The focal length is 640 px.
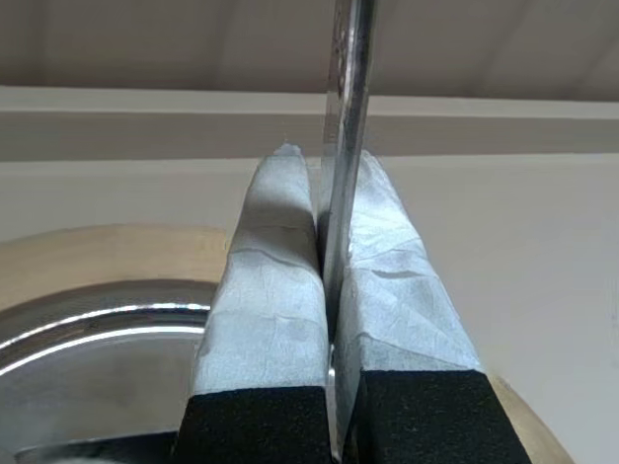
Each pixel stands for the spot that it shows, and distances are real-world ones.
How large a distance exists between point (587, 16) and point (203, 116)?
24.4 centimetres

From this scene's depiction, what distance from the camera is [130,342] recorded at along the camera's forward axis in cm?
23.4

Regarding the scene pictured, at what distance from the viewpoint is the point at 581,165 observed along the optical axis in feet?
1.354

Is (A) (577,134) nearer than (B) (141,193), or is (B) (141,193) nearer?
(B) (141,193)

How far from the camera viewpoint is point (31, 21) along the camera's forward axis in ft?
0.905

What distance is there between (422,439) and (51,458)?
16.0 centimetres

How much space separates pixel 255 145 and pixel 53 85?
0.102 meters

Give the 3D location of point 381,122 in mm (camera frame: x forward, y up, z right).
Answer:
(334, 57, 37)

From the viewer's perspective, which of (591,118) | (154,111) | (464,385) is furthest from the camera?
(591,118)

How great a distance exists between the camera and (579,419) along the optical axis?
28.6 centimetres

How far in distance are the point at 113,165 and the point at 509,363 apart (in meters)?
0.200

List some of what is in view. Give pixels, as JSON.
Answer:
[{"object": "thin ladle handle", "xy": [351, 37]}]

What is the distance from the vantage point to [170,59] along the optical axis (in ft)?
1.019

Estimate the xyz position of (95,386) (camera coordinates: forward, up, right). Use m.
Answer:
(0.219, -0.053, -0.074)

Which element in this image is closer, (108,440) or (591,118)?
(108,440)

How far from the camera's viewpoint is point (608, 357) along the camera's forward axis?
0.315 m

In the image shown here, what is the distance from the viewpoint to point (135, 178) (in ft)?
0.959

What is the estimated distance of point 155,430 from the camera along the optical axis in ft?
0.704
